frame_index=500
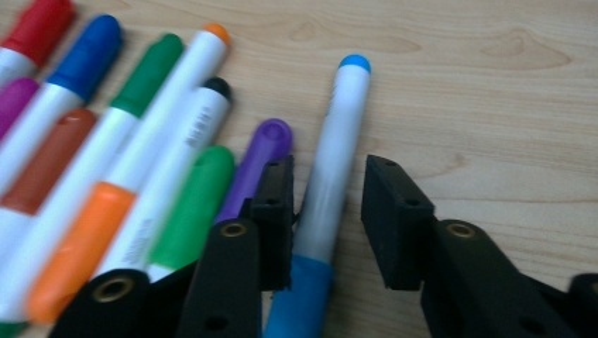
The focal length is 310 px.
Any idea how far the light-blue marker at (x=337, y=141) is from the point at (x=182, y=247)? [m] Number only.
0.07
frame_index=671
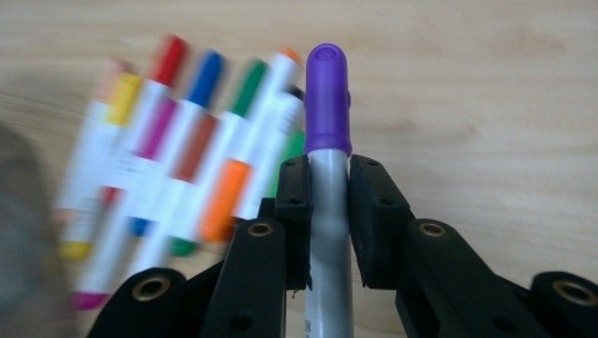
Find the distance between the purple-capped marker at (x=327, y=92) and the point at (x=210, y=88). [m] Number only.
0.13
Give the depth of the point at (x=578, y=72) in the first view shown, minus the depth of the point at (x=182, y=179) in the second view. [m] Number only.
-0.05
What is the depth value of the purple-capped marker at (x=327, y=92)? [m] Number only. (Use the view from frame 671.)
0.12
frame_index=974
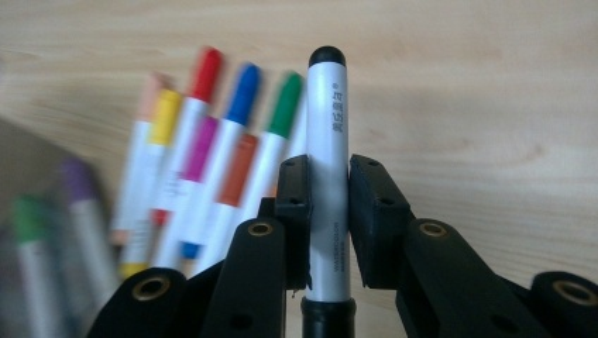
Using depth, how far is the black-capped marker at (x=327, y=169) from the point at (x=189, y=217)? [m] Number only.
0.12
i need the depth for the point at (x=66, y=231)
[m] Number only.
0.21
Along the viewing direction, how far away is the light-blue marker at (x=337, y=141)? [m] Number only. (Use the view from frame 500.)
0.12
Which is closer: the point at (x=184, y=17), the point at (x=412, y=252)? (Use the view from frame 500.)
point at (x=412, y=252)
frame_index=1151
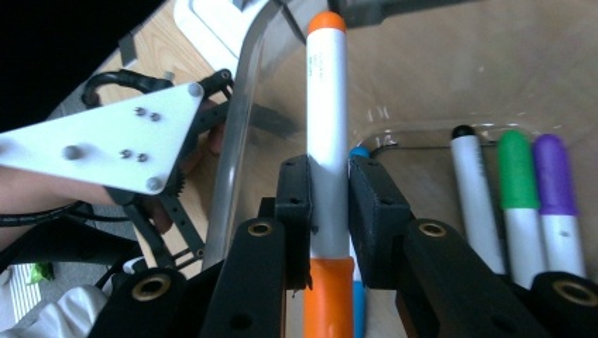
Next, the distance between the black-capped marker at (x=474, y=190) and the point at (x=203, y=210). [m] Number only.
0.21
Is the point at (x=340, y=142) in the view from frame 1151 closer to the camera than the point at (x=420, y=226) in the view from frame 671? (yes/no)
No
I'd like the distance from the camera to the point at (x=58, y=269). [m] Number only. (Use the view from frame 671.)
0.19
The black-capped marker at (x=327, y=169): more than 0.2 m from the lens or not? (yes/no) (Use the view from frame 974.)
No
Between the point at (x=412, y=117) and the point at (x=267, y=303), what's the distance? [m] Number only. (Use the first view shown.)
0.10
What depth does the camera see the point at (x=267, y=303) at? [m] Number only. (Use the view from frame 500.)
0.09
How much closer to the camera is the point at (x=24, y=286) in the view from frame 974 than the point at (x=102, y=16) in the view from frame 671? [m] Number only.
0.10
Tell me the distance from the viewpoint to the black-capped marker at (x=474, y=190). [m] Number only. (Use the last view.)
0.18
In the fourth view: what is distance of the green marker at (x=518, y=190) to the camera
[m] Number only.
0.17
